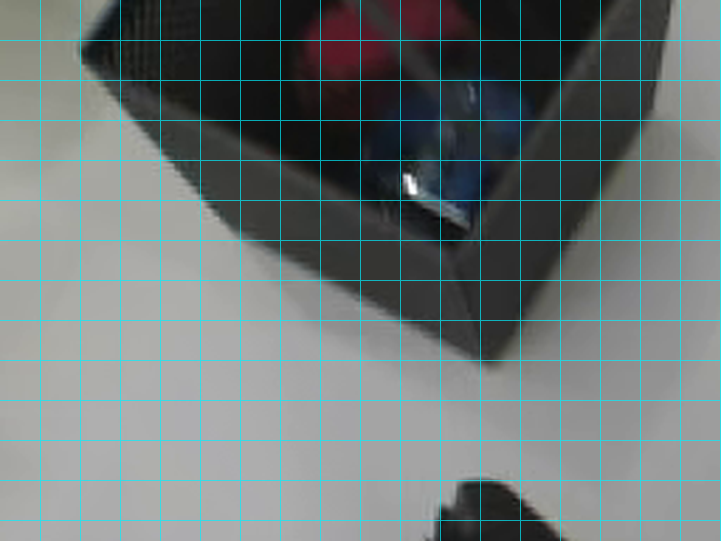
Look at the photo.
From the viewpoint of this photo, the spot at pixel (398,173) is 29.2 cm away.
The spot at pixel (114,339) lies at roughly 31.8 cm from the camera.
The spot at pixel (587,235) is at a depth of 30.9 cm.
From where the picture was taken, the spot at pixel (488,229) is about 21.1 cm away.
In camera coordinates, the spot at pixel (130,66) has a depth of 23.1 cm.
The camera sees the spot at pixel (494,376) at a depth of 30.4 cm.
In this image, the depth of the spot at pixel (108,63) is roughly 22.5 cm.
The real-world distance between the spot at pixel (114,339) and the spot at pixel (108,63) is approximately 10.7 cm.
